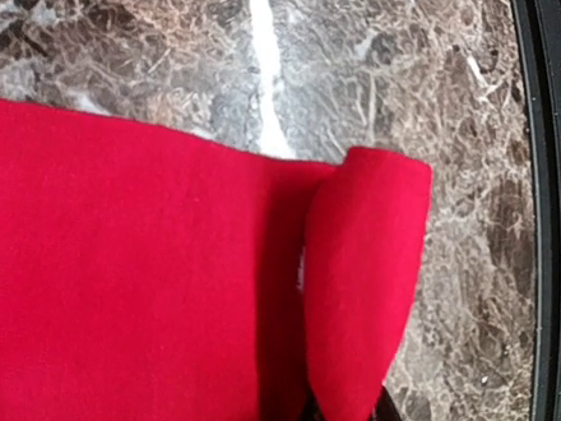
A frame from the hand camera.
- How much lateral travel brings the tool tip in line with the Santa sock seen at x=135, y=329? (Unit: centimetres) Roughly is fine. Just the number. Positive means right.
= -4
